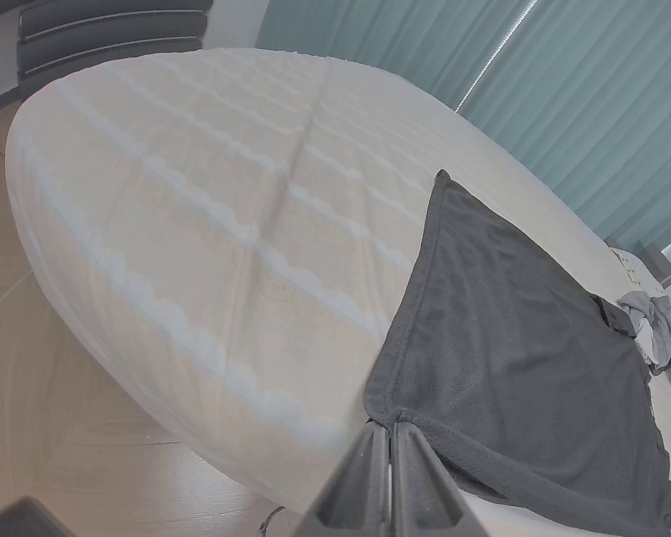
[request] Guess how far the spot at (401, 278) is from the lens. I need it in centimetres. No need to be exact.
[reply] 21 cm
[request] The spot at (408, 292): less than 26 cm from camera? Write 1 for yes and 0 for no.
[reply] 1
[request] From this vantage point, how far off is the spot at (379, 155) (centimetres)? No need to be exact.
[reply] 35 cm
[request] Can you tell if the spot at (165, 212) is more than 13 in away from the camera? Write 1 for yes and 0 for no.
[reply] 0
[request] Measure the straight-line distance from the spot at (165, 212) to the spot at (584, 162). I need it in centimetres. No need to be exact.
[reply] 191 cm
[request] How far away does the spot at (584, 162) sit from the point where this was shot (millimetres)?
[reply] 1061 mm
